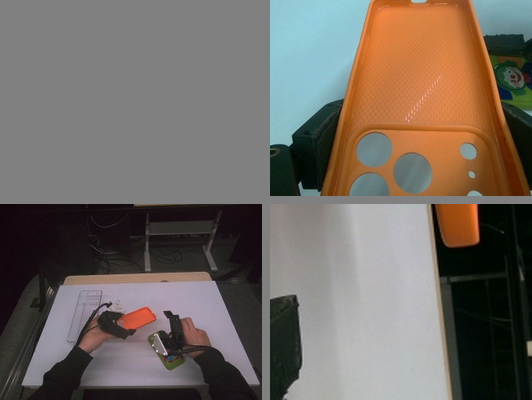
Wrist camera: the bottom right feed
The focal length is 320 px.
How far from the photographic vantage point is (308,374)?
18.1 centimetres

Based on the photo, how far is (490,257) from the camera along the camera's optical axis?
1.57 m

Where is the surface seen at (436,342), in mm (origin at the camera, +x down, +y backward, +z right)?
(52, -420, 47)

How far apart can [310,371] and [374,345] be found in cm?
8.2

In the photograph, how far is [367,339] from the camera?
0.25 metres

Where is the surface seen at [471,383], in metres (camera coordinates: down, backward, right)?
(0.462, -1.824, 0.403)

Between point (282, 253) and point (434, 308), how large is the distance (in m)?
0.28

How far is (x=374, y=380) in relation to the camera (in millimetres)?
256

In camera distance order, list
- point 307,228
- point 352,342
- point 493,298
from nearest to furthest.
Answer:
point 307,228 → point 352,342 → point 493,298

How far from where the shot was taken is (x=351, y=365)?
0.737ft

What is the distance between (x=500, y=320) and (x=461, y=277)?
31.8 cm

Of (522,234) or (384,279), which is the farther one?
(522,234)

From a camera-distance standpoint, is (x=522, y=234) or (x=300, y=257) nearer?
(x=300, y=257)

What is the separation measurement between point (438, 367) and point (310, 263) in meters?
0.28

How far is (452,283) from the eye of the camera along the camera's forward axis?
172.5cm

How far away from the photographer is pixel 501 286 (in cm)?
164.5

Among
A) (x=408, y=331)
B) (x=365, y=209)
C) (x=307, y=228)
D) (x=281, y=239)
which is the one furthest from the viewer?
(x=408, y=331)

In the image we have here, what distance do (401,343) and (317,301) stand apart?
134 millimetres

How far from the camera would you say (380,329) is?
0.889ft

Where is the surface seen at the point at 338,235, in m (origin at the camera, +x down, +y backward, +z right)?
(-0.045, -0.217, -0.042)

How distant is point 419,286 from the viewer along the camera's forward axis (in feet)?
1.23

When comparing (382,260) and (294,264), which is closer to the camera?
(294,264)

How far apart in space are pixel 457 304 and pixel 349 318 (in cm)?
155.2
